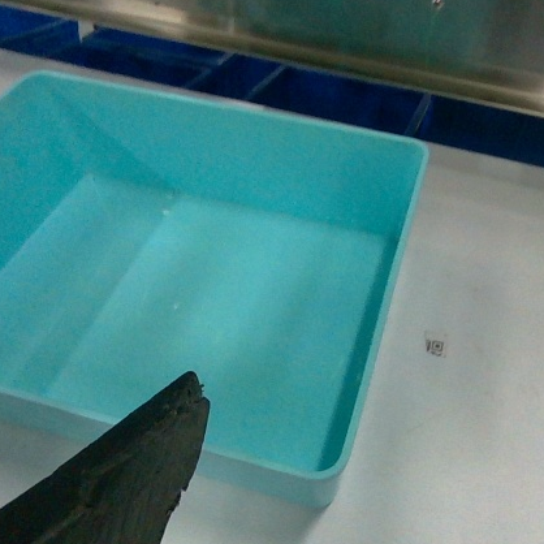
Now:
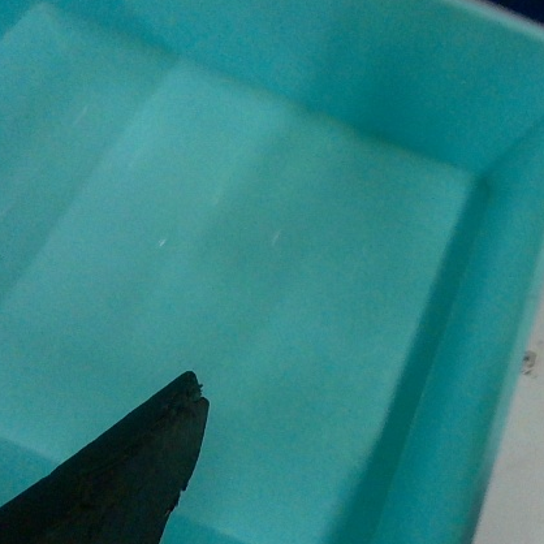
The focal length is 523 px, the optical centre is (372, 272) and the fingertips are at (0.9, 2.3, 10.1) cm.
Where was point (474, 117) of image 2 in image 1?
[373, 197]
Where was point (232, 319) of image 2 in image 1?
[226, 348]
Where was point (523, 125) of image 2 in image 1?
[400, 197]
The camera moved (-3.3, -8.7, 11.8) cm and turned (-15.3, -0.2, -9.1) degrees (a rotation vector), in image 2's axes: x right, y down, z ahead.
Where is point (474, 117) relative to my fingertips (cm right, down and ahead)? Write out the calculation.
In image 1: (373, 197)
Lens distortion: small
Without the rotation = (373, 197) rotated by (15.3, 0.2, 9.1) degrees = (399, 47)
Disparity in x = 399 - 474 = -75 px
Pixels from centre = 399 - 372 = 27 px
Depth = (focal length × move right - pixels from centre × move ahead) / disparity = (523 × (-3.3) - 27 × 11.8) / (-75) = (-1725.9 - 318.6) / (-75) = -2044.5 / (-75) = 27.3 cm
Right of the camera = (x - centre x) × depth / focal length = (474 - 372) × 27.3 / 523 = 5.3 cm
Down from the camera = (y - centre y) × depth / focal length = (117 - 272) × 27.3 / 523 = -8.1 cm
Offset = (right, down, depth) - fingertips = (5.3, -8.1, 27.3) - (0.9, 2.3, 10.1) = (4.4, -10.4, 17.2) cm
Between the fingers? no
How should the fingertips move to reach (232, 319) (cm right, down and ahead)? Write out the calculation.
In image 1: (226, 348)
Lens distortion: small
Without the rotation = (226, 348) rotated by (15.3, 0.2, 9.1) degrees = (228, 184)
Disparity in y = 184 - 319 = -135 px
Pixels from centre = 184 - 272 = -88 px
Depth = (focal length × move down - pixels from centre × move ahead) / disparity = (523 × (-8.7) - (-88) × 11.8) / (-135) = (-4550.1 - (-1038.4)) / (-135) = -3511.7 / (-135) = 26.0 cm
Right of the camera = (x - centre x) × depth / focal length = (232 - 372) × 26.0 / 523 = -7.0 cm
Down from the camera = (y - centre y) × depth / focal length = (319 - 272) × 26.0 / 523 = 2.3 cm
Offset = (right, down, depth) - fingertips = (-7.0, 2.3, 26.0) - (0.9, 2.3, 10.1) = (-7.9, 0.0, 15.9) cm
Between the fingers? no
